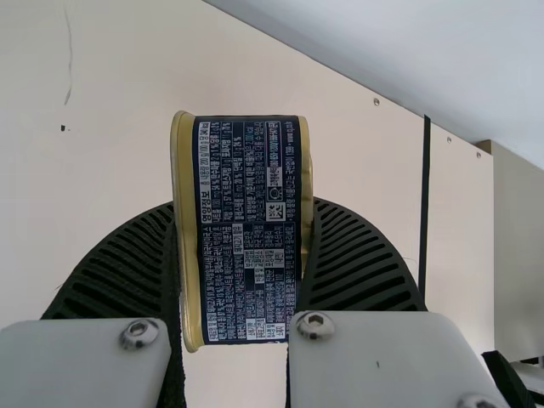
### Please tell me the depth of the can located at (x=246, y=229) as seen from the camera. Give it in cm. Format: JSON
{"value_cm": 11.4}

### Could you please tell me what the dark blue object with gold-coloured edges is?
It looks like a metal food can with a printed label.

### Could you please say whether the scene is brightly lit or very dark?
Fairly brightly lit

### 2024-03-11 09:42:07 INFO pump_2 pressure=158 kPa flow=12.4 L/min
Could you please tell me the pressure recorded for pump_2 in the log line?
The recorded pressure for pump_2 is 158 kPa.

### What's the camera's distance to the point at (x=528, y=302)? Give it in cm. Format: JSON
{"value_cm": 97.9}

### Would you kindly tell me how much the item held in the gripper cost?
I'm sorry, but I can't tell its price from the photo.

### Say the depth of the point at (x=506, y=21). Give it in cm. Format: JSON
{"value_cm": 48.2}

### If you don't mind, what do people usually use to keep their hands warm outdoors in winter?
Gloves or mittens

